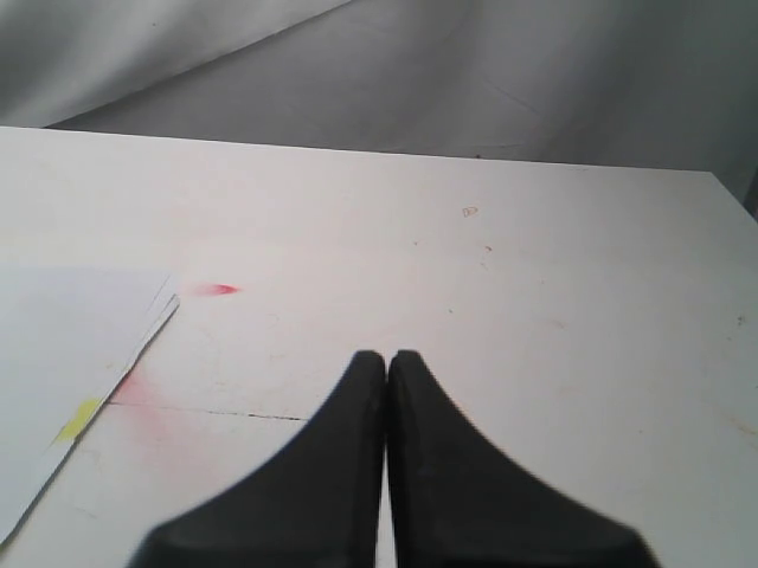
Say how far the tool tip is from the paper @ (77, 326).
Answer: About 34.1 cm.
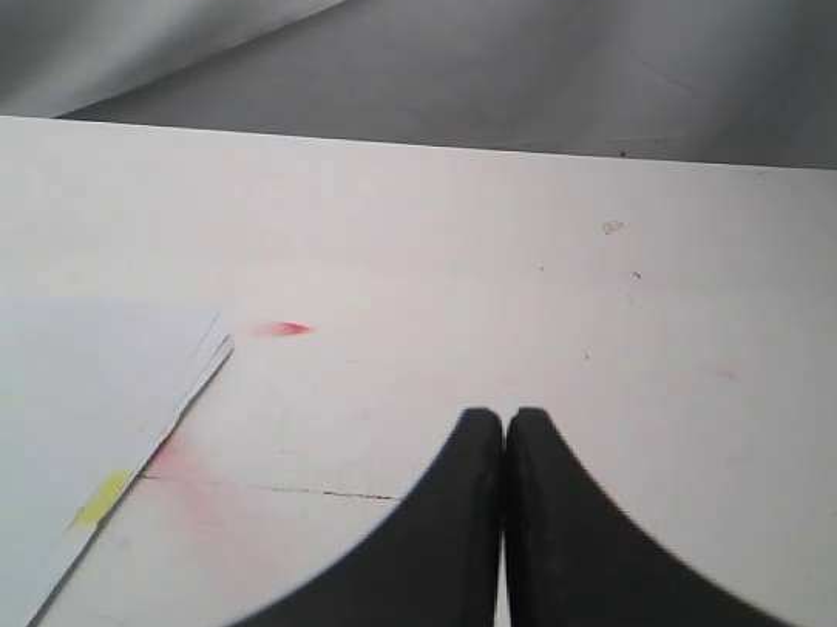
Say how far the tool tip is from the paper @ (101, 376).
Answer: About 34.2 cm.
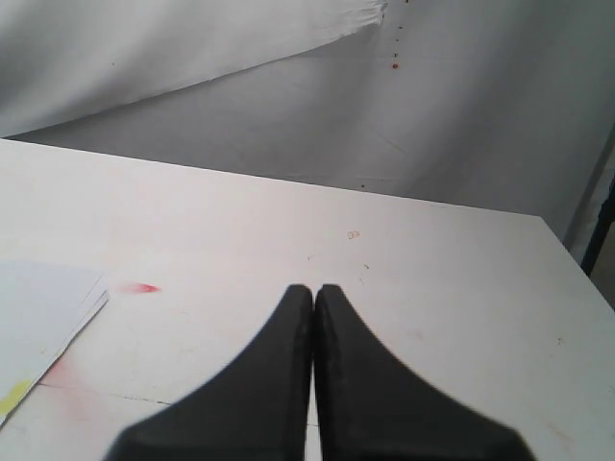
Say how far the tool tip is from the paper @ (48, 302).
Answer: About 35.3 cm.
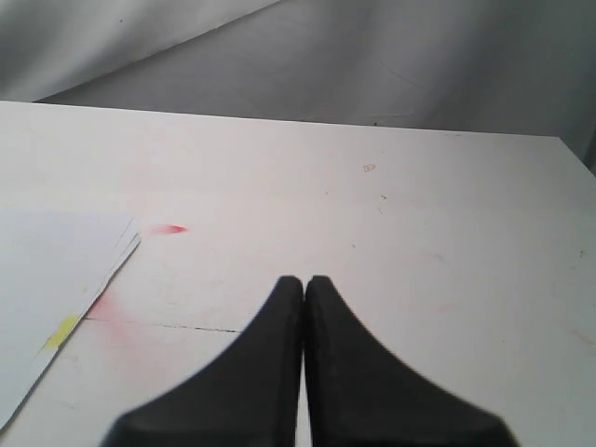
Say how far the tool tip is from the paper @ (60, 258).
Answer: About 34.2 cm.
